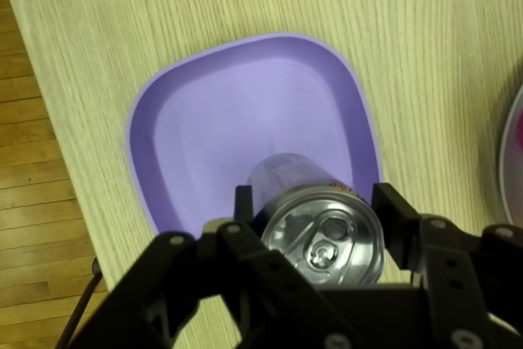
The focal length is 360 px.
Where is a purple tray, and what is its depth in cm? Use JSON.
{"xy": [260, 98], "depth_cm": 29.9}
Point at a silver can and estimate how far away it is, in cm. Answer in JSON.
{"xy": [322, 225], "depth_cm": 14.6}
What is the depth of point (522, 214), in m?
0.317
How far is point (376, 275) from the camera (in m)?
0.148
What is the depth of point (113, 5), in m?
0.286
